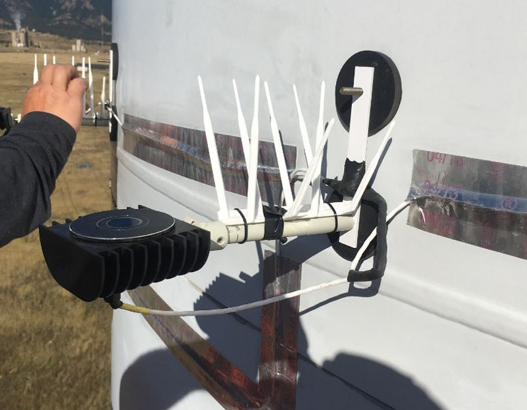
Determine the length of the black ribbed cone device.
~126 mm
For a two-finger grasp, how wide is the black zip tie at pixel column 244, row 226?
~4 mm
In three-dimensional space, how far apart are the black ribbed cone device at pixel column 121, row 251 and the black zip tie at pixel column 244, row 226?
~141 mm
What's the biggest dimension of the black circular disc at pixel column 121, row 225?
~81 mm
